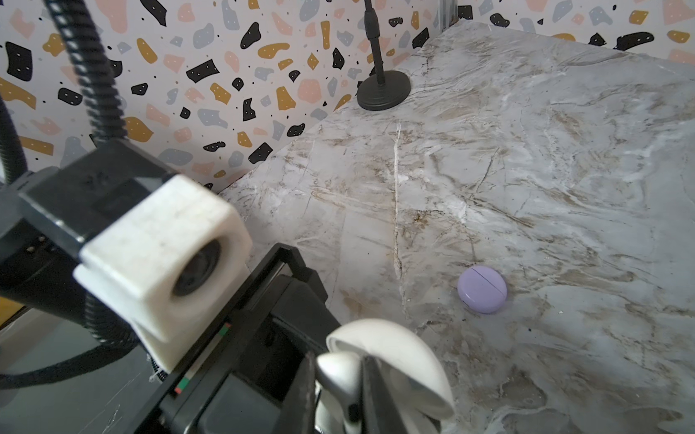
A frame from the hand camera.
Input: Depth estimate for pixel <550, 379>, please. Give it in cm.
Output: around 27.1 centimetres
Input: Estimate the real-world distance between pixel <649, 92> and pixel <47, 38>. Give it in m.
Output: around 0.875 metres
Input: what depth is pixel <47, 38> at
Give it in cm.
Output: around 37.8 centimetres
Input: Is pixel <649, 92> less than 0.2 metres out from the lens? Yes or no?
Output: no
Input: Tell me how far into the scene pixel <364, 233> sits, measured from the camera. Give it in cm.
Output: around 41.6 centimetres
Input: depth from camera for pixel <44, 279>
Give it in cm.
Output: around 12.0 centimetres
